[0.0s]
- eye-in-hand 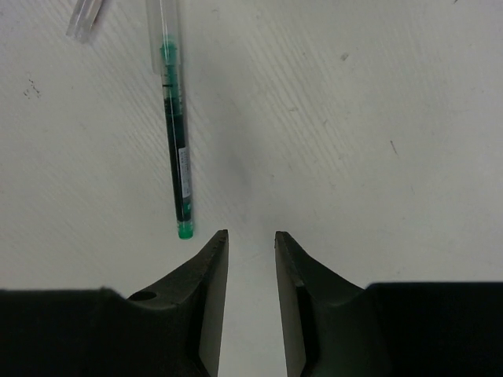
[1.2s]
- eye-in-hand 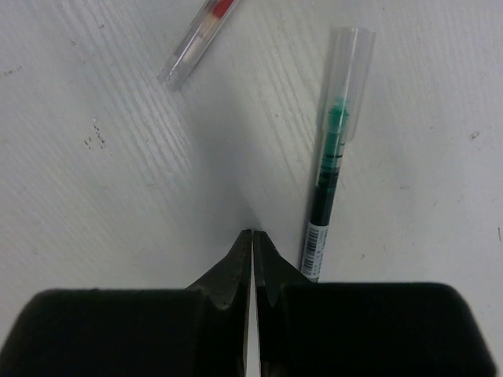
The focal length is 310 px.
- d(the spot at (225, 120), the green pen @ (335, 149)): 0.049 meters
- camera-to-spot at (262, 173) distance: 0.140 meters
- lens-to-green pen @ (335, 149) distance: 0.135 meters
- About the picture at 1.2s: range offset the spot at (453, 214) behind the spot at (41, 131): 0.034 meters
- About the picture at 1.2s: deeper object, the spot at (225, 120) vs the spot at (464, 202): The spot at (464, 202)
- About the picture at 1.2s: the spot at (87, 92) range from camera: 0.120 meters
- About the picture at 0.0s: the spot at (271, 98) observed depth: 0.173 meters
